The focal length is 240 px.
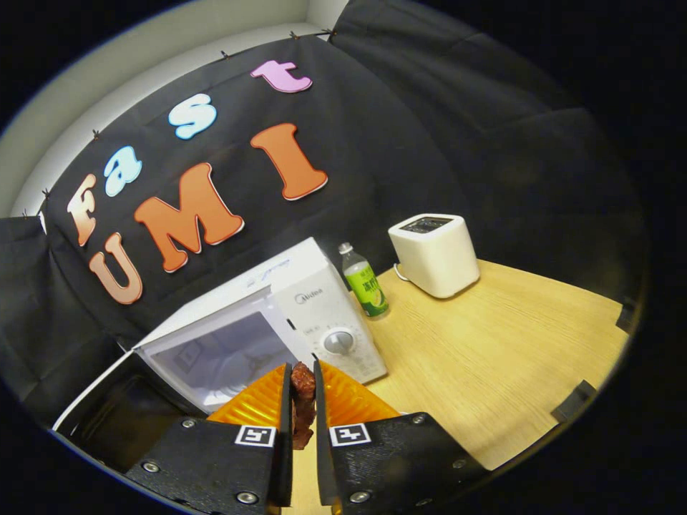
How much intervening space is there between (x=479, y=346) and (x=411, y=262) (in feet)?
0.927

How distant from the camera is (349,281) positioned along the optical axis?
50.9 centimetres

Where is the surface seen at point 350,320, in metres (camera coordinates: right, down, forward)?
(0.011, 0.091, 0.284)

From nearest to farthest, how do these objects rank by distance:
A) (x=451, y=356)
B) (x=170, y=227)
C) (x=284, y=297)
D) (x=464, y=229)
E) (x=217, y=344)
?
(x=284, y=297) → (x=451, y=356) → (x=464, y=229) → (x=217, y=344) → (x=170, y=227)

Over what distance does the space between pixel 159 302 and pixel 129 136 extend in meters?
0.777

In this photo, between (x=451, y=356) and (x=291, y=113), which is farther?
(x=291, y=113)

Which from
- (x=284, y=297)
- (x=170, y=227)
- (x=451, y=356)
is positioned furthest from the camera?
(x=170, y=227)

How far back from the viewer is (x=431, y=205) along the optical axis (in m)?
0.742

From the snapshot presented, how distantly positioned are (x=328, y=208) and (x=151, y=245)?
62.7 cm

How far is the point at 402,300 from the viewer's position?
1.819ft

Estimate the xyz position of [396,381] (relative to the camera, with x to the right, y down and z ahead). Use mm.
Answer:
(97, 224, 314)

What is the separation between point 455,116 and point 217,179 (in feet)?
2.709

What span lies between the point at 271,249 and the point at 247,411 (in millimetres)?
653

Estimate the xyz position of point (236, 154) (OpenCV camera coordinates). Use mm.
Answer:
(-315, -370, 586)

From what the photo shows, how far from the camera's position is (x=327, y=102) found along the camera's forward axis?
614 millimetres

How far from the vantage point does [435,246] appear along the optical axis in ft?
1.353

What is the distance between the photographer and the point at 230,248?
0.656m

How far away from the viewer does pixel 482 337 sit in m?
0.311

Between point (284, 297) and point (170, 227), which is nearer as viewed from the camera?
point (284, 297)

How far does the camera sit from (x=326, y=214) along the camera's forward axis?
69.9 centimetres

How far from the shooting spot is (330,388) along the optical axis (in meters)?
0.099

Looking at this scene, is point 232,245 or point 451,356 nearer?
point 451,356

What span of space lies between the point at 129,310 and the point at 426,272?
41.36 inches
